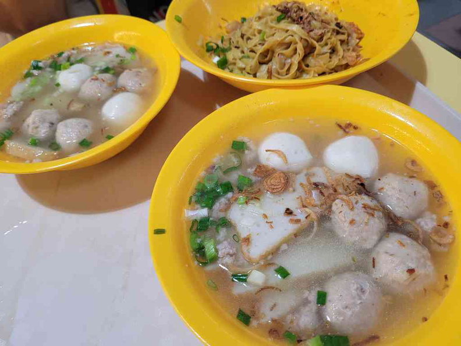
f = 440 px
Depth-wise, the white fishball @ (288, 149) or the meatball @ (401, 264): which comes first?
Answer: the meatball
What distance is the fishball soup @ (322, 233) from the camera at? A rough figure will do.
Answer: approximately 10 in
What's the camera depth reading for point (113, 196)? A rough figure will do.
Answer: approximately 12 in
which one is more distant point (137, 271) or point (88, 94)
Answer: point (88, 94)
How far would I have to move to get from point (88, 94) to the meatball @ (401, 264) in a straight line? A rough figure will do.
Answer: approximately 10 in
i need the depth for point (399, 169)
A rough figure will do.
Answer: approximately 11 in
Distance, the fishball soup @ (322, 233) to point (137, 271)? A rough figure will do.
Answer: approximately 5 in
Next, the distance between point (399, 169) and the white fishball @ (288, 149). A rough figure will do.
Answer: approximately 3 in
